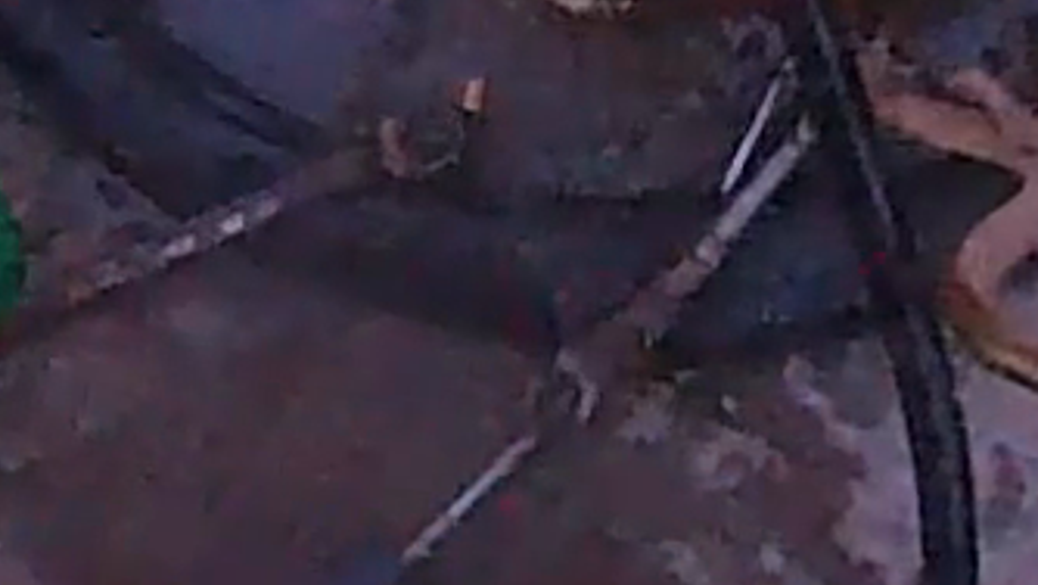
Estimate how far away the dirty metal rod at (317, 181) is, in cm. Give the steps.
Endpoints: (21, 321), (482, 113)
Physical span ≈ 14.9 cm
Span in pixels = √((482 - 21)² + (321 - 113)²) = 506 px
Focal length ≈ 1760 px
Distance = focal length × physical span / span in pixels = 1760 × 14.9 / 506 = 51.8 cm
